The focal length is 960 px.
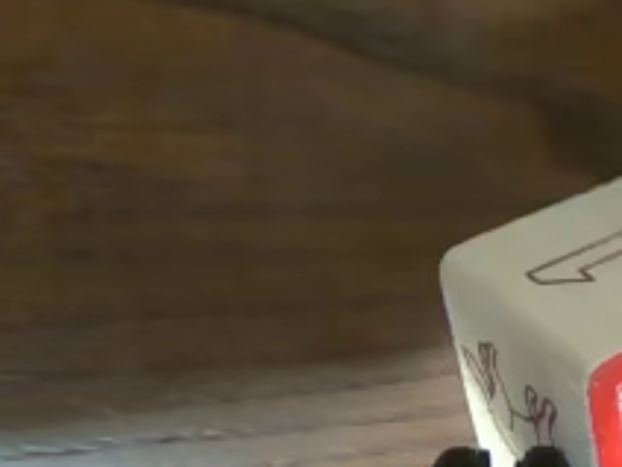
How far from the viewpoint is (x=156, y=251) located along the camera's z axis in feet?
0.319

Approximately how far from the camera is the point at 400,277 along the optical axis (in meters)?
0.107

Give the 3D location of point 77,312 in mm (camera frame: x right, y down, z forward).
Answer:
(-21, 7, 97)

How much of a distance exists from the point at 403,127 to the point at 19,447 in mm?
49

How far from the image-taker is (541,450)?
9.0 centimetres

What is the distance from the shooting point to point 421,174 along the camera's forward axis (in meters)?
0.104

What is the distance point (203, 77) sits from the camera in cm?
9.3

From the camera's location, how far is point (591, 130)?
0.357 feet

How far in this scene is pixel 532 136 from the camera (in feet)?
0.349

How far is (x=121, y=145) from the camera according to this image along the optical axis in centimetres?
9.3

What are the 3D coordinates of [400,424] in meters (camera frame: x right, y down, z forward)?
(0.011, 0.022, 0.113)

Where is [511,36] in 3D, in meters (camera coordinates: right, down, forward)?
(0.022, -0.022, 0.102)

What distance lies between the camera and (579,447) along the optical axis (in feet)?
0.276
